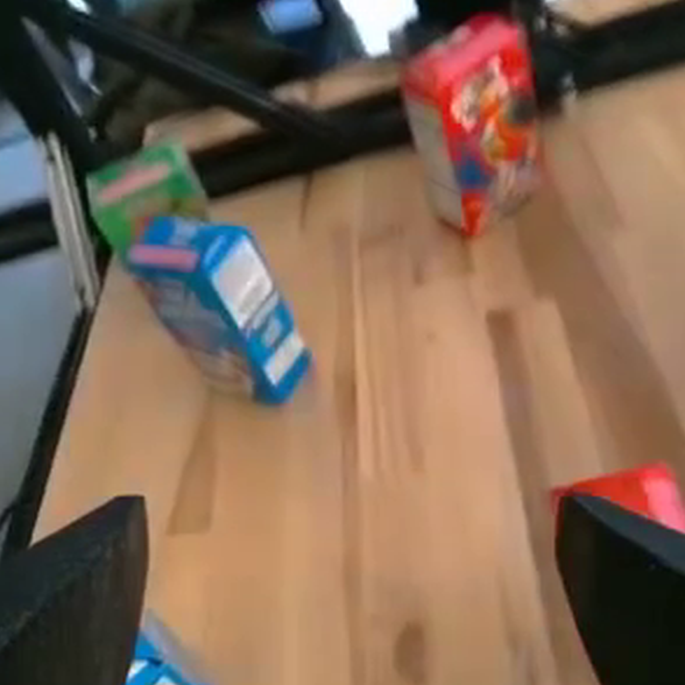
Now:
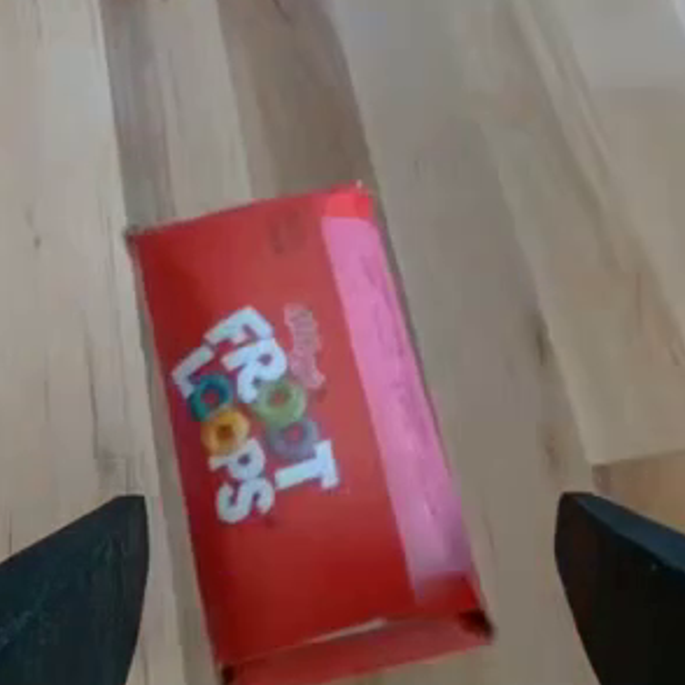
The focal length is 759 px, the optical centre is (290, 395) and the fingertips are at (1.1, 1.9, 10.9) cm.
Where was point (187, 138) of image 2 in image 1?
[556, 436]
